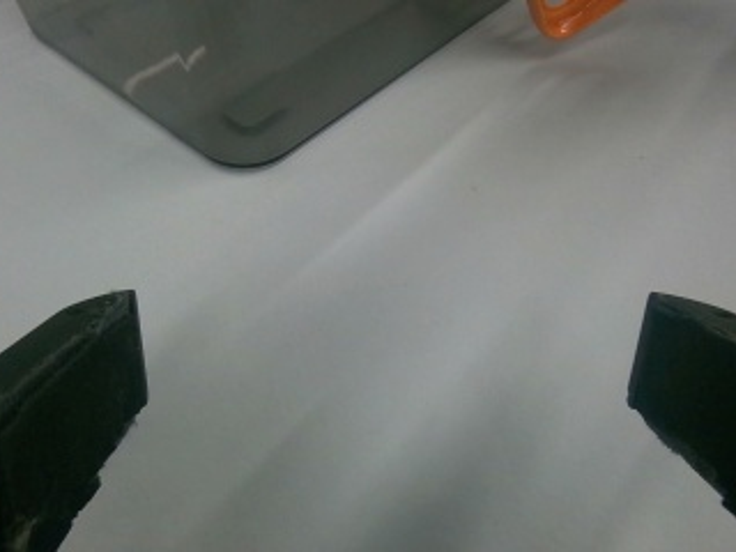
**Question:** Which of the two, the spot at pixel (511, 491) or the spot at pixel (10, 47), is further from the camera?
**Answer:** The spot at pixel (10, 47).

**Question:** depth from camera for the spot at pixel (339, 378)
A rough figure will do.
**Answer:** 14 cm.

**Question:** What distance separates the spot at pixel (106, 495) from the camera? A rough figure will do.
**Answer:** 12 cm.

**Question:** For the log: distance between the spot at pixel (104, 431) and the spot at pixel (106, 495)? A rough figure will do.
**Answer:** 7 cm.

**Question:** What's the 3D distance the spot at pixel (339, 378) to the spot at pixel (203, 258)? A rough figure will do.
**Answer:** 6 cm.

